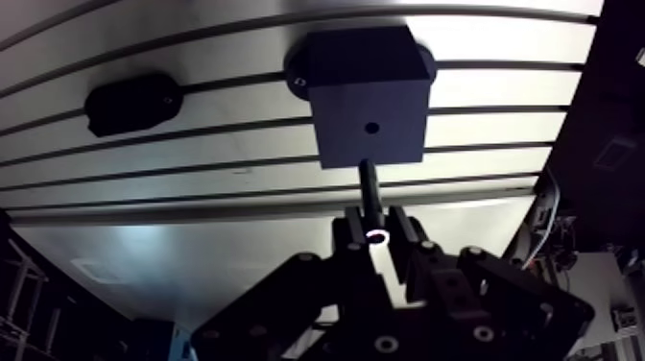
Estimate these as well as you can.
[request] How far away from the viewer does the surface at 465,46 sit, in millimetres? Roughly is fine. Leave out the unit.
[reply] 256
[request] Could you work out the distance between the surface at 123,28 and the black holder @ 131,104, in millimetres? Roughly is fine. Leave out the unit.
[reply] 68
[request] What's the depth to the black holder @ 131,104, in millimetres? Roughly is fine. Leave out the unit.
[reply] 286
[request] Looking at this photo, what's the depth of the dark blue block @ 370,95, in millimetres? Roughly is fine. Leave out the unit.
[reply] 215
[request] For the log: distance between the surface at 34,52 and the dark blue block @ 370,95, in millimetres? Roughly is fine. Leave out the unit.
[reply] 298
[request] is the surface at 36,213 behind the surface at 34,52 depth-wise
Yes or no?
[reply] yes
